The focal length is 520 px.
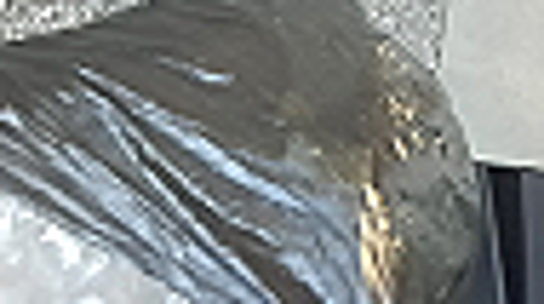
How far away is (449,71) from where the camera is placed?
101.6 cm

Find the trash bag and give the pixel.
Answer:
(214, 146)

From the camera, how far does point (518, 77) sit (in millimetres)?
1072

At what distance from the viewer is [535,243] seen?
598 millimetres

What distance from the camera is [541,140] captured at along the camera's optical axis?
1051 mm

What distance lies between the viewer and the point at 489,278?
0.597 meters

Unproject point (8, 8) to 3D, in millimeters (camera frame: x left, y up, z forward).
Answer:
(399, 217, 781)

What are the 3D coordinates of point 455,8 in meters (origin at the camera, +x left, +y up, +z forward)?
(-0.371, 0.291, 1.062)

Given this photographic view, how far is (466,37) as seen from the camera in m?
1.052

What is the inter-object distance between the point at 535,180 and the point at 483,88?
0.440 metres

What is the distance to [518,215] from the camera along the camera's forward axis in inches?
24.07

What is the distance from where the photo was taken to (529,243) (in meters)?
0.594

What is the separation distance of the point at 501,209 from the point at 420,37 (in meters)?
0.482
